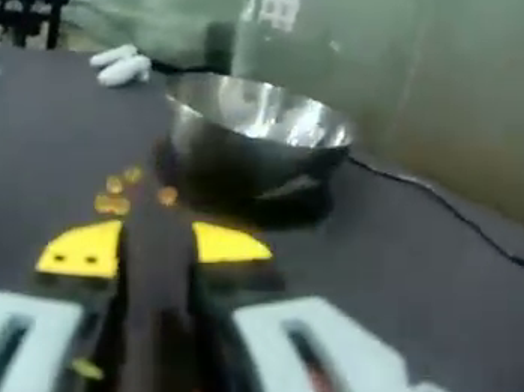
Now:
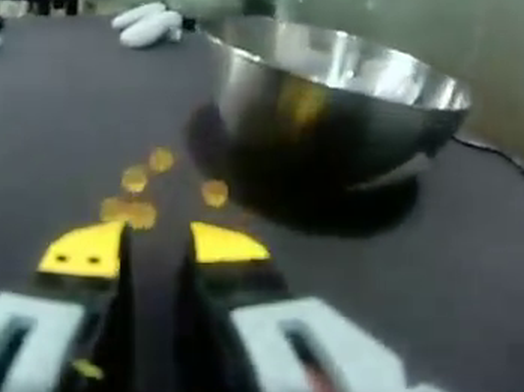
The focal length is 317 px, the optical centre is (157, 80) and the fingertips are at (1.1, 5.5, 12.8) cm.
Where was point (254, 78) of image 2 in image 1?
[193, 124]
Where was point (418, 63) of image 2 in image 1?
[328, 112]
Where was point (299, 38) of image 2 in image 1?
[236, 91]
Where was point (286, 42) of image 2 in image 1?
[226, 95]
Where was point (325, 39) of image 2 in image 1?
[255, 93]
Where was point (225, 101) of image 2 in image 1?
[177, 136]
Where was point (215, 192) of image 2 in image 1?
[166, 195]
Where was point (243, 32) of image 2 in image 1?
[194, 87]
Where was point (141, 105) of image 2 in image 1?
[117, 135]
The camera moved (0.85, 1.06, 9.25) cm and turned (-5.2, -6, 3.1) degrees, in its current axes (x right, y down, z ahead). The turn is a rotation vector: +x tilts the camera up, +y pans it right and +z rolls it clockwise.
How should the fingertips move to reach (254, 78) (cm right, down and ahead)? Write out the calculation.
Match in image 1: (193, 124)
Lens distortion: too large to triangulate
Depth by eye ≈ 13.7 cm
Right of the camera = (x - centre x) · depth / focal length = (254 - 157) · 13.7 / 317 = 4.2 cm
Down from the camera = (y - centre y) · depth / focal length = (78 - 80) · 13.7 / 317 = -0.1 cm
From the fingertips = (right, down, depth) - fingertips = (4.2, -0.1, 13.7) - (1.1, 5.5, 12.8) = (3.1, -5.6, 0.9) cm
Would the fingertips close on that exact spot? no
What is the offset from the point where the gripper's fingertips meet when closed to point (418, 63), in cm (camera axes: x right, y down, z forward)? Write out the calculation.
Match in image 1: (328, 112)
Lens distortion: too large to triangulate
Depth by eye ≈ 19.7 cm
Right of the camera ≈ 21.7 cm
Down from the camera ≈ -1.4 cm
From the fingertips = (right, down, depth) - fingertips = (21.7, -1.4, 19.7) - (1.1, 5.5, 12.8) = (20.6, -6.9, 6.9) cm
Would the fingertips close on that exact spot? no
